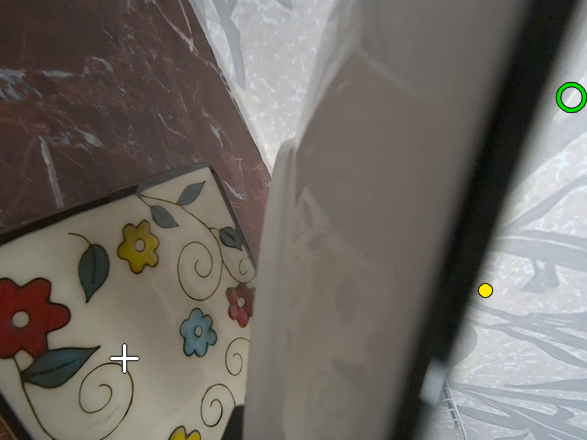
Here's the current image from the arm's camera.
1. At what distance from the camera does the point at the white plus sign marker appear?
The distance from the camera to the point at the white plus sign marker is 19.9 cm.
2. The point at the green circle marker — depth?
The distance from the camera to the point at the green circle marker is 33.7 cm.
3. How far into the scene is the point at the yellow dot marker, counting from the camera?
The estimated depth of the point at the yellow dot marker from the camera is 46.0 cm.
